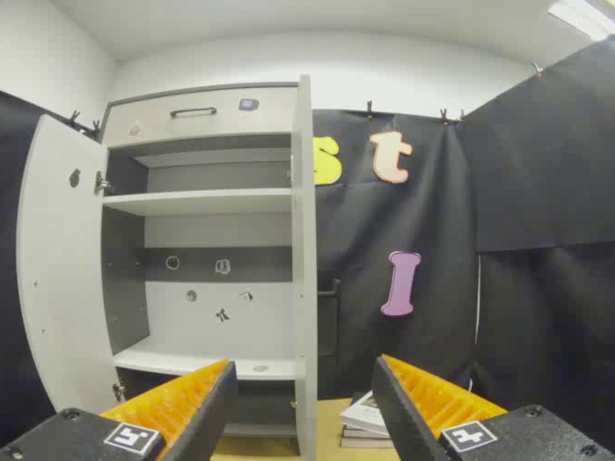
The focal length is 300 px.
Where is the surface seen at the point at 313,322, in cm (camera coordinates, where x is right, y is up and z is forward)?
(0.9, -12.7, 34.2)

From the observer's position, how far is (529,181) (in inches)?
31.39

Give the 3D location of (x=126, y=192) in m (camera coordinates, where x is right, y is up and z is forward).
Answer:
(-0.484, 0.123, 0.673)

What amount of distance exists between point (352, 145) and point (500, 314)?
39.46 inches

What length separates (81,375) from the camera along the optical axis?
387 mm

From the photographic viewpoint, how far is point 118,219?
2.133ft

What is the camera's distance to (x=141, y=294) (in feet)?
2.532

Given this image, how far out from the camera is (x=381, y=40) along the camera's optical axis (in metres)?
1.597

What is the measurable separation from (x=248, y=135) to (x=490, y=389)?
135.3cm

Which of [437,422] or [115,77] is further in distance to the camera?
[115,77]

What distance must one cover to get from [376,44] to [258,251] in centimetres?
183.0

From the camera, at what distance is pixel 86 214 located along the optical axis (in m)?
0.497

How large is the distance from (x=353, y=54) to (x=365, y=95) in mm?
706

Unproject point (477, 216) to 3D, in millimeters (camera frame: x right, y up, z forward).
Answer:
(714, 75, 1073)

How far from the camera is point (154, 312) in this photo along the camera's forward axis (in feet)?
2.630

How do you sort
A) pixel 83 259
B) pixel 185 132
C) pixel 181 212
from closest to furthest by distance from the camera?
pixel 83 259, pixel 185 132, pixel 181 212

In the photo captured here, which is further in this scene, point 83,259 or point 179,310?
point 179,310

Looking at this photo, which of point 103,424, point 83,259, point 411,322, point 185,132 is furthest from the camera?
point 411,322

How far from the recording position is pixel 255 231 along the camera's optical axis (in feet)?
2.853

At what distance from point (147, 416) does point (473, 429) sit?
0.378 ft

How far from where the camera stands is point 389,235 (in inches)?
44.71

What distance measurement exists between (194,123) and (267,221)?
0.400 m

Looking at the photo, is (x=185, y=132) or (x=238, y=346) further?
(x=238, y=346)
